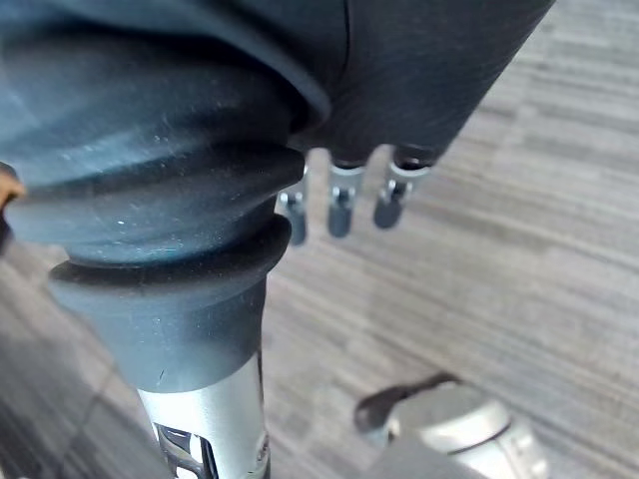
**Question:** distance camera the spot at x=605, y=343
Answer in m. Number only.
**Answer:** 0.432

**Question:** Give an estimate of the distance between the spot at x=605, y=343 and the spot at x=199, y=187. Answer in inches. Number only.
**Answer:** 23.8

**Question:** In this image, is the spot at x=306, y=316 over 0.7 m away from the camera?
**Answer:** no

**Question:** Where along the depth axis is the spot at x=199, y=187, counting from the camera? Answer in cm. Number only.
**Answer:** 5.6

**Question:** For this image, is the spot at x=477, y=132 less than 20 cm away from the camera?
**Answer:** no

